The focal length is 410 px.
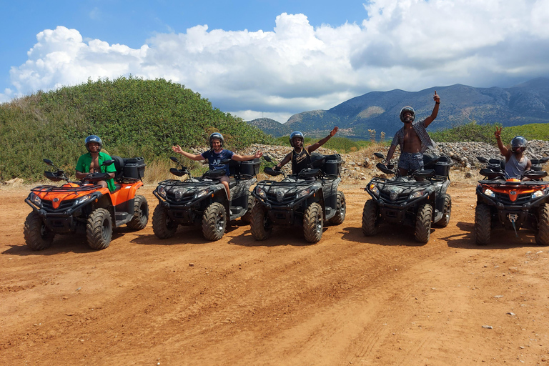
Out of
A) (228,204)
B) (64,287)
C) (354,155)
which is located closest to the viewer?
(64,287)

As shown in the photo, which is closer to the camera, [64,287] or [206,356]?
[206,356]

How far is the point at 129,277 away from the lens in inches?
230

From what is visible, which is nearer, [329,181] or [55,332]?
[55,332]

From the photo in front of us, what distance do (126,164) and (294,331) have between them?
6028mm

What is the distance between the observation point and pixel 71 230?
704 centimetres

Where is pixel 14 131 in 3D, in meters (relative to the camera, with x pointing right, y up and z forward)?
(-12.63, 2.52, 19.95)

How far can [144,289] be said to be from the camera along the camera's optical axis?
537cm

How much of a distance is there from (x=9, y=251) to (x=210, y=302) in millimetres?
4813

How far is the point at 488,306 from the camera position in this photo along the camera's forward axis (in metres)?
4.50

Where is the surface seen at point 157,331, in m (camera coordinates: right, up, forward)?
(-1.20, -1.52, 4.21)

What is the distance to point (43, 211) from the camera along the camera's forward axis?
6883mm

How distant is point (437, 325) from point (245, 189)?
5485 millimetres

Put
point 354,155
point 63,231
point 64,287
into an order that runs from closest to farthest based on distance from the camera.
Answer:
point 64,287 < point 63,231 < point 354,155

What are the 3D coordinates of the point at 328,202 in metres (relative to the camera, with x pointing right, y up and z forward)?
(1.11, -0.40, 8.44)

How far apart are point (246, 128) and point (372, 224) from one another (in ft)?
58.5

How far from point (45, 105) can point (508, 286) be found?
85.4 feet

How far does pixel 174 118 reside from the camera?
22078 mm

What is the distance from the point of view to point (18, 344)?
4012mm

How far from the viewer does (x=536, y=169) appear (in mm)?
8570

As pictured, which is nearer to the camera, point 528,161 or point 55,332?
point 55,332

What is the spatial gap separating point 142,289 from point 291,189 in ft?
10.1

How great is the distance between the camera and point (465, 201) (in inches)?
467
